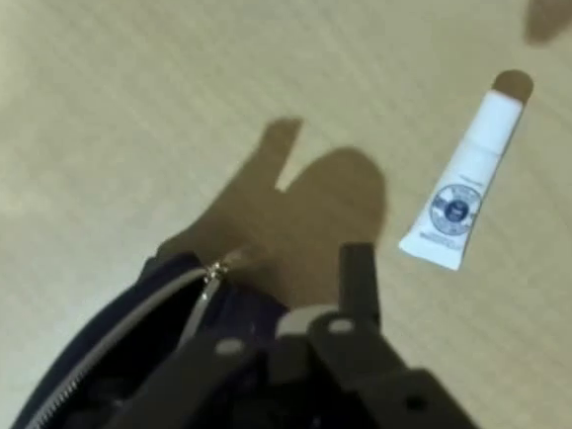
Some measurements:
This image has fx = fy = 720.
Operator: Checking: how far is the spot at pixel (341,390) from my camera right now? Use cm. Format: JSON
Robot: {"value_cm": 10.6}
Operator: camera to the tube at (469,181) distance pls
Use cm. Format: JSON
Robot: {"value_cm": 27.0}
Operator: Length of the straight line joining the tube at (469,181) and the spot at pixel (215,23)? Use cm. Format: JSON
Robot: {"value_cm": 11.3}
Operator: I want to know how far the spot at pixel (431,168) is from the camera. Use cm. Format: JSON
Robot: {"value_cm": 27.2}
